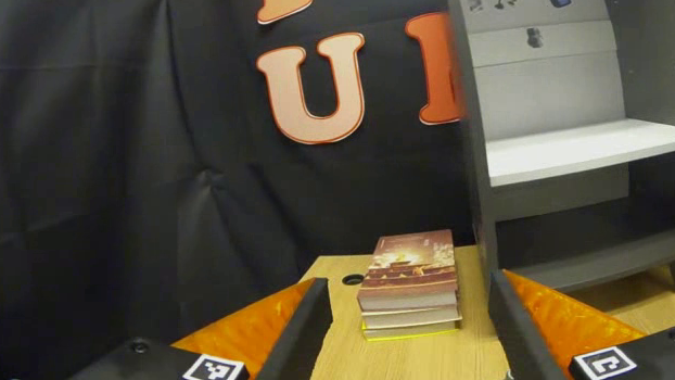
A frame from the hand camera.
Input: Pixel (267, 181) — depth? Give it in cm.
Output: Approximately 108.4 centimetres.
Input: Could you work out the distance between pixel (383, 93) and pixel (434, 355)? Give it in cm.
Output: My estimate is 69.8 centimetres.
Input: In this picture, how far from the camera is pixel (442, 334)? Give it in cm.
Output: Depth: 57.5 centimetres.
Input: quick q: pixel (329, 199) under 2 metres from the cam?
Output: yes
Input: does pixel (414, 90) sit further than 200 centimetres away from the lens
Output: no
